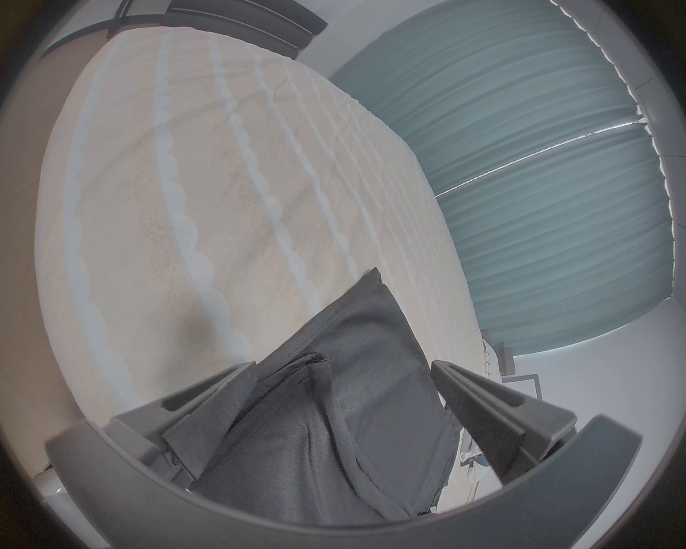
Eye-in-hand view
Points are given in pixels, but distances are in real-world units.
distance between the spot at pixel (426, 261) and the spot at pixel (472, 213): 121.4 cm
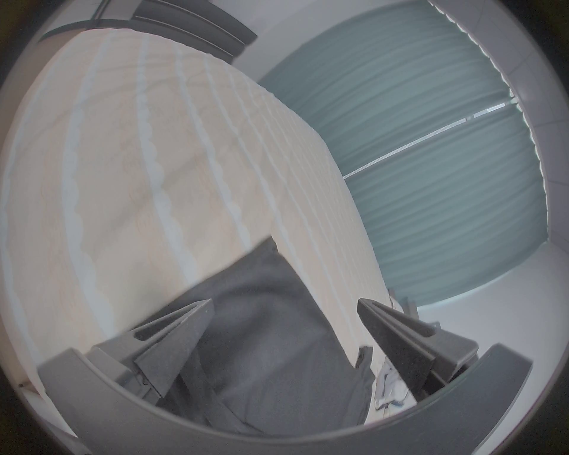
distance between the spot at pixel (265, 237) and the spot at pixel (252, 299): 8.6 cm
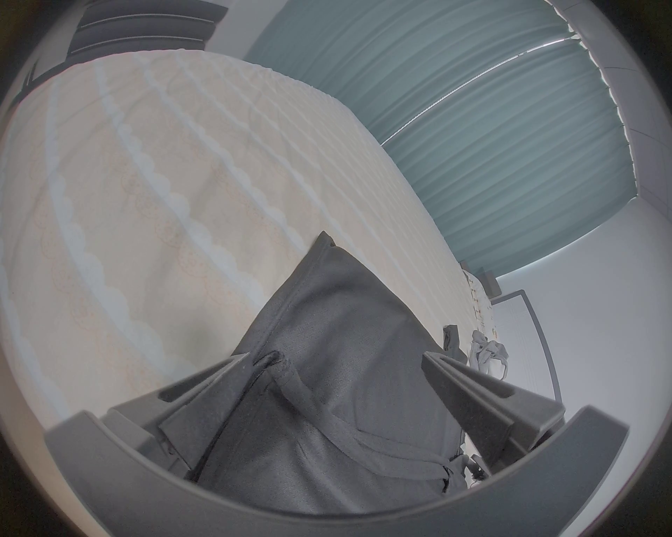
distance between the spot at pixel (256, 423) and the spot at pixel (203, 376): 6.3 cm
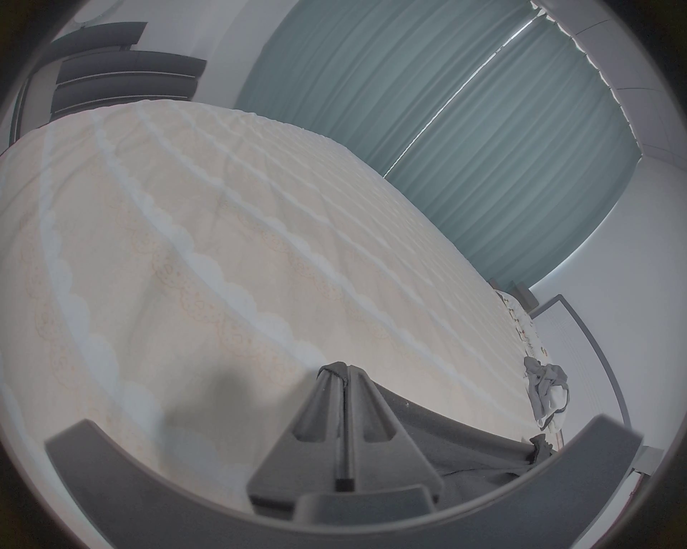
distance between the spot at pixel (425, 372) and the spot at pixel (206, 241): 22.4 cm
